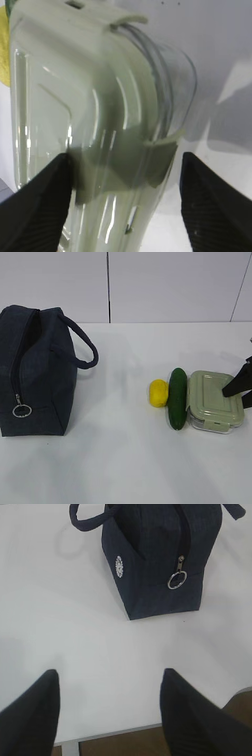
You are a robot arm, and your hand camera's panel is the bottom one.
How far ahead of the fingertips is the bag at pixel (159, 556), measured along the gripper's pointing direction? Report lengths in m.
0.260 m
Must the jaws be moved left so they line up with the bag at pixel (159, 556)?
No
